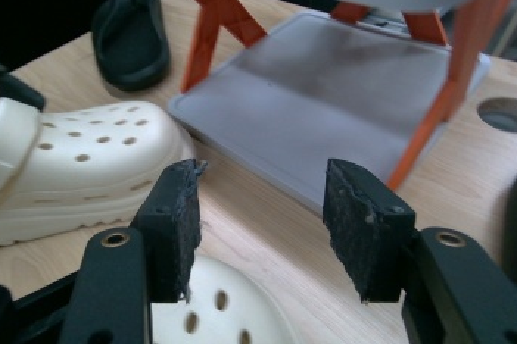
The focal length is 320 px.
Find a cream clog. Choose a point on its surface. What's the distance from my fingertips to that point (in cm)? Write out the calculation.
Where the fingertips would meet: pixel (261, 191), depth ≈ 11.2 cm
Cream clog: pixel (58, 172), depth ≈ 23.3 cm
Ahead = object depth - fingertip depth = 23.3 - 11.2 = 12.1 cm
Right of the fingertips ≈ -13.9 cm
Down from the fingertips ≈ -0.5 cm
Total distance = sqrt(ahead^2 + right^2 + down^2) = sqrt(12.1^2 + (-13.9)^2 + (-0.5)^2) = 18.4 cm
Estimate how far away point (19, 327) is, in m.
0.061
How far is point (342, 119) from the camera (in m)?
0.297
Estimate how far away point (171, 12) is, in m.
0.523
